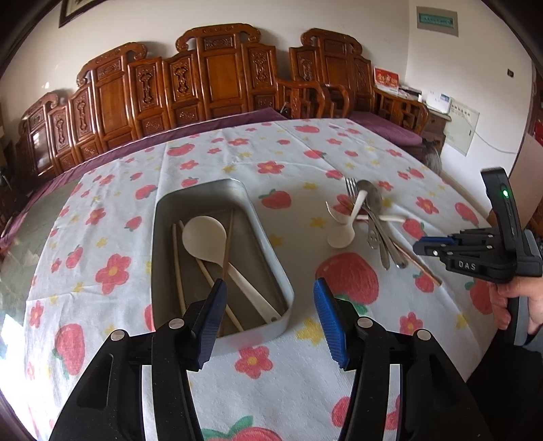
Query: Tell me which of pixel (112, 309) and pixel (181, 110) sits nearer to the lens.
Result: pixel (112, 309)
Query: Given the brown chopstick at (227, 244) and the carved wooden bench at (217, 75), return the one closer to the camera.
Result: the brown chopstick
Query: Please compare the metal tray at (163, 217) and pixel (382, 73) and say which is nearer to the camera.
Result: the metal tray at (163, 217)
Query: Estimate the depth separation of the cream spoon at (204, 237) relative to pixel (317, 350). Roughly is fine.
Result: 7 centimeters
Query: Can you measure the metal tray at (163, 217) to the brown chopstick at (227, 244)? Roughly is fine.
Result: 10 centimeters
